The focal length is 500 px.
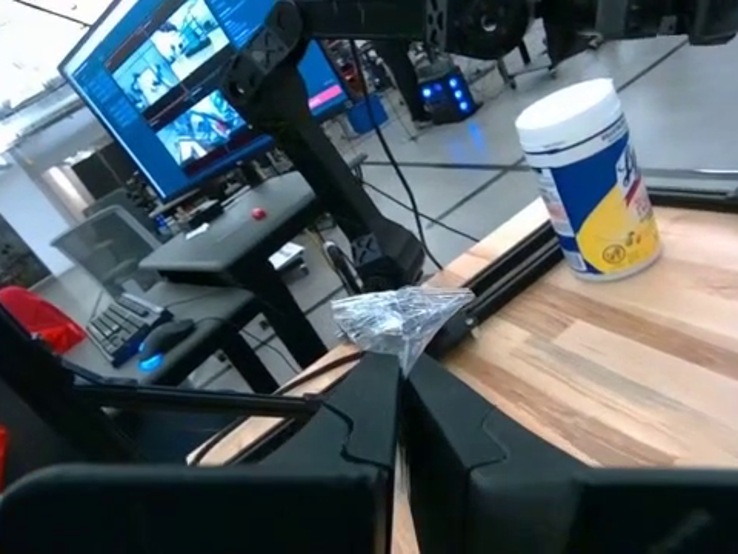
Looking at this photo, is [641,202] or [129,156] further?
[129,156]

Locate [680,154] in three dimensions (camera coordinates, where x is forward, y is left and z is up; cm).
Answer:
(257.0, -157.3, 61.8)

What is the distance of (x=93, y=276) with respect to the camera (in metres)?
2.606

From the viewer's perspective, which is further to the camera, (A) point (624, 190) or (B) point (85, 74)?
(B) point (85, 74)

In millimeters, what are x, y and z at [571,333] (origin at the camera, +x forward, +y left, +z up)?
(570, -227, -63)

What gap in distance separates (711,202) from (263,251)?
2.481 ft

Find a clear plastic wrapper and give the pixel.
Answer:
[405,331]

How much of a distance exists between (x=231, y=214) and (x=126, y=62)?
43.0 centimetres

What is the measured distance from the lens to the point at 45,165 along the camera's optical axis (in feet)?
15.015

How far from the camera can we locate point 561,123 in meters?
0.529

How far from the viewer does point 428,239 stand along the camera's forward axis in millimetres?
3209

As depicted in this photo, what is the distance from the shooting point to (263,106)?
0.506 metres

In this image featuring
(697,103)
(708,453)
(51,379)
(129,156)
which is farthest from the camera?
(697,103)

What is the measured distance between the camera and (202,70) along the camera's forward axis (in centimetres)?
104.9

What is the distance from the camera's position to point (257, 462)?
24.74 inches

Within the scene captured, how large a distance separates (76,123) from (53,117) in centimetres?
19.4

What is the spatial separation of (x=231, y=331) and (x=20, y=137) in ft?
15.616

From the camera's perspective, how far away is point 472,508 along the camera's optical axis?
0.189 ft
